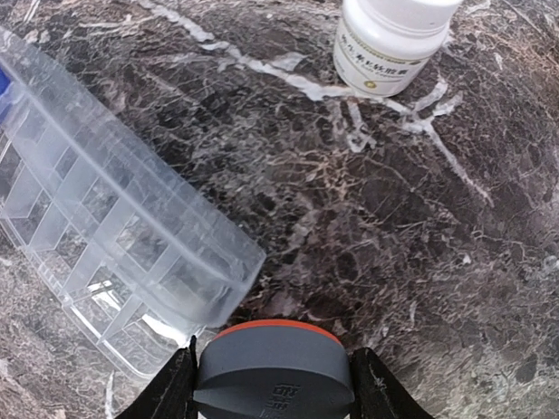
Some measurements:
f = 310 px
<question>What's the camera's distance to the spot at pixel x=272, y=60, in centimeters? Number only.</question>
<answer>11.6</answer>
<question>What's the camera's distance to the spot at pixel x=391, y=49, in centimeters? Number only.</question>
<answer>7.6</answer>
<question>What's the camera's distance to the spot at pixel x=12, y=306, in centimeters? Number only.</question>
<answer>12.1</answer>
